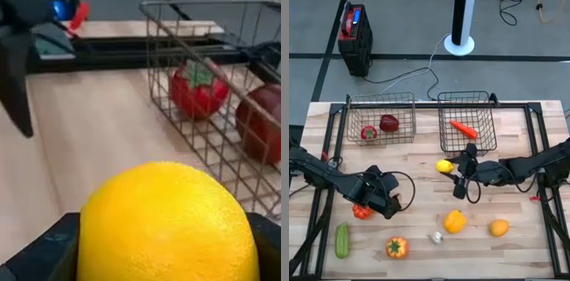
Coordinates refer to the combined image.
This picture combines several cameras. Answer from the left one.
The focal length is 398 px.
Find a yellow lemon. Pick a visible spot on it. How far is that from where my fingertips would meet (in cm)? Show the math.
Where the fingertips would meet: at (173, 236), depth ≈ 10.9 cm
Yellow lemon: at (166, 270), depth ≈ 8.0 cm
Ahead = object depth − fingertip depth = 8.0 − 10.9 = -2.9 cm
Right of the fingertips ≈ -0.4 cm
Down from the fingertips ≈ 0.2 cm
Total distance = √(ahead² + right² + down²) = √((-2.9)² + (-0.4)² + 0.2²) = 2.9 cm
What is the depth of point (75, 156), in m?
0.419
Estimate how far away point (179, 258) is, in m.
0.081
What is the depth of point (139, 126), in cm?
47.8
